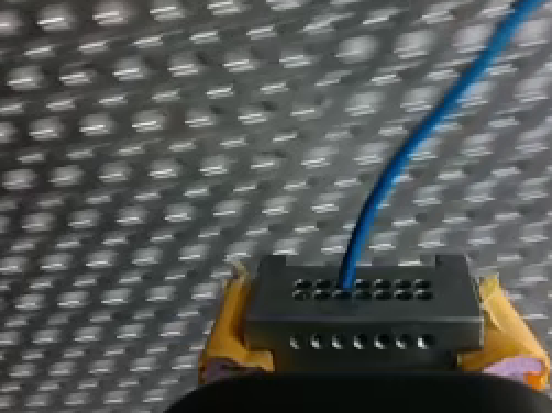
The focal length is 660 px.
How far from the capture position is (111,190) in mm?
271

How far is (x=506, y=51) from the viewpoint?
219mm

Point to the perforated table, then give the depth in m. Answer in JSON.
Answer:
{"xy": [47, 148], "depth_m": 0.265}

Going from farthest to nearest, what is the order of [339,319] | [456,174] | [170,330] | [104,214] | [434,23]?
[170,330] > [104,214] > [456,174] > [434,23] > [339,319]

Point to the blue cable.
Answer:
(432,126)

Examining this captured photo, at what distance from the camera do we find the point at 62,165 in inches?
10.57

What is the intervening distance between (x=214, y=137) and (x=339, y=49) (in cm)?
5.8

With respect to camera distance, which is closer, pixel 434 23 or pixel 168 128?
pixel 434 23

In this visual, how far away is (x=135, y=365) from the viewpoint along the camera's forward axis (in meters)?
0.319

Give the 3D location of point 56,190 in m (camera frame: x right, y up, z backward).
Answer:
(-0.086, 0.006, -0.275)

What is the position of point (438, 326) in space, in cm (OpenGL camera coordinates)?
(2.8, -2.0, -11.0)

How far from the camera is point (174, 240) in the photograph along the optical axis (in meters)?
0.279

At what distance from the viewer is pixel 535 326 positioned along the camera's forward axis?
0.275 m

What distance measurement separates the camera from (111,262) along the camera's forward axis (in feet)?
0.948

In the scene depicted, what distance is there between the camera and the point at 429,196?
0.252 m

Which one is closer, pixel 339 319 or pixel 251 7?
pixel 339 319

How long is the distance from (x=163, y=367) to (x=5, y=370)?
0.252 ft

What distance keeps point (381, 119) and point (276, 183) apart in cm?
4.9

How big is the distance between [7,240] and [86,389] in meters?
0.086
